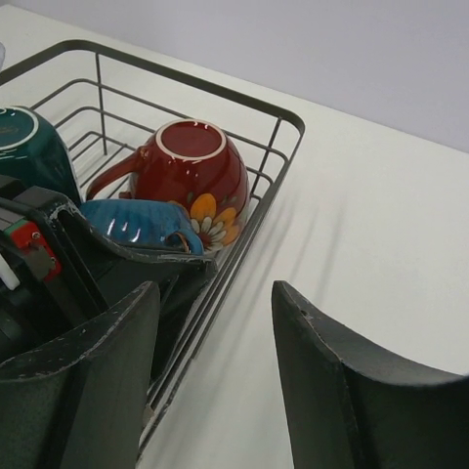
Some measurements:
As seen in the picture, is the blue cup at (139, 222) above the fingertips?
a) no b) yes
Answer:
b
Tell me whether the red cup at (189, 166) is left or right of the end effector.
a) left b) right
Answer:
a
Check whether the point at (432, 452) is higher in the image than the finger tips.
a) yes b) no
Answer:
b
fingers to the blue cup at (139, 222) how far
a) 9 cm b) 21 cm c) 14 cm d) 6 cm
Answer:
a
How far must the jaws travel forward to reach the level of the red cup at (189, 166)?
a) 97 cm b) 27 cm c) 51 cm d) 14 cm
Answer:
d
